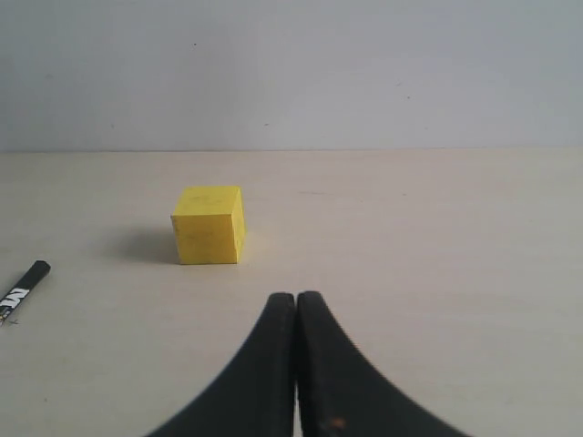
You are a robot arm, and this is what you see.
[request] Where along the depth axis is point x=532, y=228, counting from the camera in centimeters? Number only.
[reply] 45.8
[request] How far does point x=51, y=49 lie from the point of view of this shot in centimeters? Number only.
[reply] 65.2
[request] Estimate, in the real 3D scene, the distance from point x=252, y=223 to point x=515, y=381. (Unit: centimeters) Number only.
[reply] 28.9
